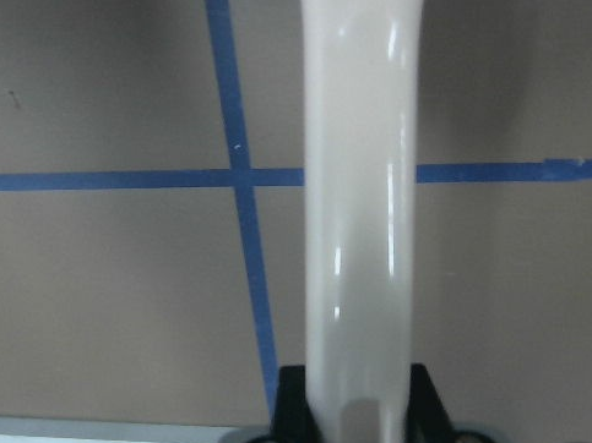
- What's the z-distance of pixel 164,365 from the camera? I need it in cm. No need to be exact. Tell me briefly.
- The camera sees pixel 164,365 at a depth of 35 cm.
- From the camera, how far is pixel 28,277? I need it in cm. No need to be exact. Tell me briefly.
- In camera coordinates, pixel 28,277 has a depth of 32 cm.
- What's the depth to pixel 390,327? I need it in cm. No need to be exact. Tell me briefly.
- Seen from the camera, pixel 390,327 lies at a depth of 13 cm.
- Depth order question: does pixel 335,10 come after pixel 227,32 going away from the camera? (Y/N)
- N
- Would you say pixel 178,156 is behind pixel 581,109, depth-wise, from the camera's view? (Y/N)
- Y
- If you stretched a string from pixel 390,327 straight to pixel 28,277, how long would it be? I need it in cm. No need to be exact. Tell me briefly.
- The 3D distance between pixel 390,327 and pixel 28,277 comes to 26 cm.
